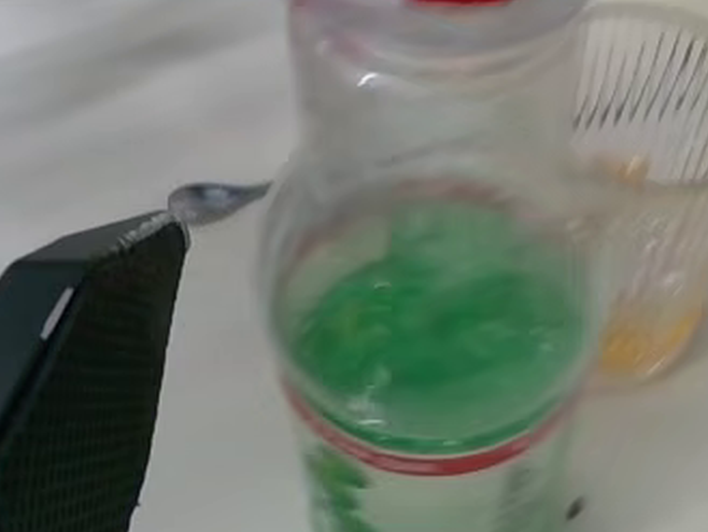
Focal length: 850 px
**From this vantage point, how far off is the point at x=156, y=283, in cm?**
9.2cm.

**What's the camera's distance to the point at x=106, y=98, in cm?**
33.8cm.

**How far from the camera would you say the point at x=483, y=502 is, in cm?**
16.1cm.

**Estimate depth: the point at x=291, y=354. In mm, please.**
145mm.

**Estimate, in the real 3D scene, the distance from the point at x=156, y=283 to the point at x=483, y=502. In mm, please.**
93mm.

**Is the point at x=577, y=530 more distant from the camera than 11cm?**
Yes.

